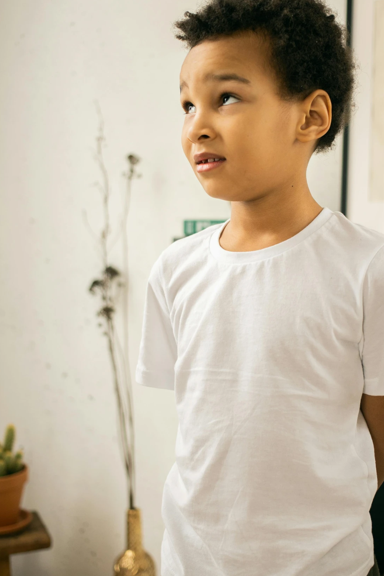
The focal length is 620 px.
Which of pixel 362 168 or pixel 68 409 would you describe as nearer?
pixel 362 168

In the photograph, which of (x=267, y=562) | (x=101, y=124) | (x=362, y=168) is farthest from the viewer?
(x=101, y=124)

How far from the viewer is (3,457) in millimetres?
1886

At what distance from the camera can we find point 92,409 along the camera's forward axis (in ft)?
6.66

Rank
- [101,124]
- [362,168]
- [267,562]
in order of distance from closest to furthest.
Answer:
[267,562]
[362,168]
[101,124]

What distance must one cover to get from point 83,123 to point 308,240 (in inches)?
53.2

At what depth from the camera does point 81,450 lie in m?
2.05

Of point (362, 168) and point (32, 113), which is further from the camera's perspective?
point (32, 113)

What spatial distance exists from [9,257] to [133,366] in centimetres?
57

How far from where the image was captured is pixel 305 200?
833 millimetres

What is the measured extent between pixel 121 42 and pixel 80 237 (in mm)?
619

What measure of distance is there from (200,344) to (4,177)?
1479 millimetres

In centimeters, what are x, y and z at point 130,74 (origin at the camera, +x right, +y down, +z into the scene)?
(-19, -65, 190)

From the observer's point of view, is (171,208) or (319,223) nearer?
(319,223)

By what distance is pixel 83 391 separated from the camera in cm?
204

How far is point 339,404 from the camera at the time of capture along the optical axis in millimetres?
775

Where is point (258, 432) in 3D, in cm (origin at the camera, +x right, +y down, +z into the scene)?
(8, 18, 76)

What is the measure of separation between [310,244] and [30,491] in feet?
5.49

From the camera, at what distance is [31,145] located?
2.04 m

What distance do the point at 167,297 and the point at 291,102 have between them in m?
0.33

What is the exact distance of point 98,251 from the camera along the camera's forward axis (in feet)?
6.51

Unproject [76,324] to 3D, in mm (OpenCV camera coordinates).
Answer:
(-373, 118, 2031)

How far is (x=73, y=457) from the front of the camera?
6.77 feet
